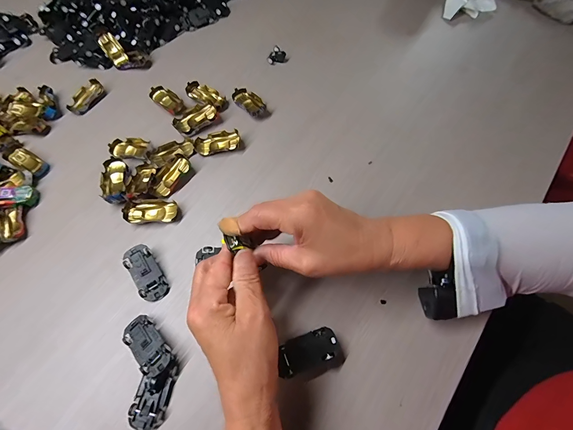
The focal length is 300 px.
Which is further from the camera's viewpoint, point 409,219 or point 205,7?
point 205,7

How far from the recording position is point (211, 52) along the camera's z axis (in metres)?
0.511

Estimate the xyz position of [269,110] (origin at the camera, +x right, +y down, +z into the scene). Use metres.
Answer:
(-0.026, -0.157, 0.443)

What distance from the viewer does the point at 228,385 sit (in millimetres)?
215

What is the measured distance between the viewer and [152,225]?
37.2cm

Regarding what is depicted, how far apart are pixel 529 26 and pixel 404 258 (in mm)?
516

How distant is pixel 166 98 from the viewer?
0.462m

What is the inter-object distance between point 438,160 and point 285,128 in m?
0.238

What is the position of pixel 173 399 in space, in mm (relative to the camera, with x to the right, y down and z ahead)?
(-110, 181, 289)

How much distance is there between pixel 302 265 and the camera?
25.1cm

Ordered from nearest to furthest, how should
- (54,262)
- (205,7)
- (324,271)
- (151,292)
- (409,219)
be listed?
1. (324,271)
2. (409,219)
3. (151,292)
4. (54,262)
5. (205,7)

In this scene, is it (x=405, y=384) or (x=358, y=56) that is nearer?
(x=405, y=384)

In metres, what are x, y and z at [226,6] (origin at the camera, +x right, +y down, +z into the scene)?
(-0.114, -0.396, 0.561)

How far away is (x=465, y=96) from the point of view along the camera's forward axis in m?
0.463

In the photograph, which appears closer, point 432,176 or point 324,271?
point 324,271

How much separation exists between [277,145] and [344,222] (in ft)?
0.684

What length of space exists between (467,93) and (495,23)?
0.511 ft

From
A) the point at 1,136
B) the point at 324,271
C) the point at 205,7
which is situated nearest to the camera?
the point at 324,271

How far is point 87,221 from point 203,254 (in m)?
0.174

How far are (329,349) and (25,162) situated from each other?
49.1 centimetres

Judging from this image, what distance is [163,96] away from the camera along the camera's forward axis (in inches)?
18.44

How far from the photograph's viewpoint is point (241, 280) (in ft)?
0.808

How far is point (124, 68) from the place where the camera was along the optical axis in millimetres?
502
